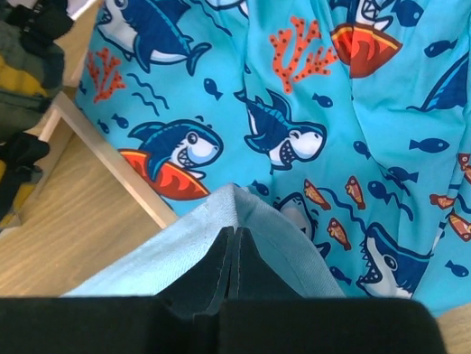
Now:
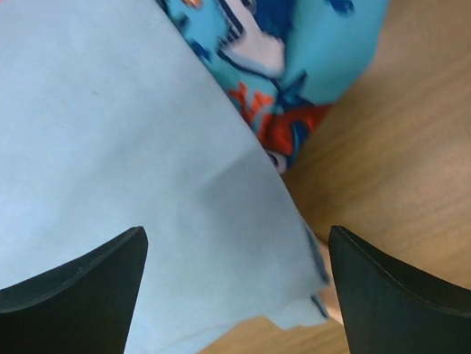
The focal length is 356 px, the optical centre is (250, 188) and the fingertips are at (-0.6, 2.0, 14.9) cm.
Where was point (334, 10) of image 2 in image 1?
[452, 273]
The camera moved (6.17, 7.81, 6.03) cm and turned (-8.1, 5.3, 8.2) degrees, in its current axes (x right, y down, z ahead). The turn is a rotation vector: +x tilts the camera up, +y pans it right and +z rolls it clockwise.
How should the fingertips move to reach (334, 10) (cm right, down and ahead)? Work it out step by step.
In image 1: (452, 273)
Lens distortion: small
With the camera's turn undone = (452, 273) rotated by (8.1, -5.3, -8.2) degrees = (413, 193)
Shift in y = 193 - 10 = 183 px
Pixels from centre = 193 - 188 = 5 px
Depth = (focal length · move down - pixels from centre · move ahead) / shift = (356 · 7.81 - 5 · 6.03) / 183 = (2780.36 - 30.15) / 183 = 2750.21 / 183 = 15.0 cm
Right of the camera = (x - centre x) · depth / focal length = (334 - 250) · 15.0 / 356 = 3.5 cm
Down from the camera = (y - centre y) · depth / focal length = (10 - 188) · 15.0 / 356 = -7.5 cm
From the fingertips = (right, down, depth) - fingertips = (3.5, -7.5, 15.0) - (-0.6, 2.0, 14.9) = (4.1, -9.5, 0.1) cm
Is that point where the fingertips would close? no
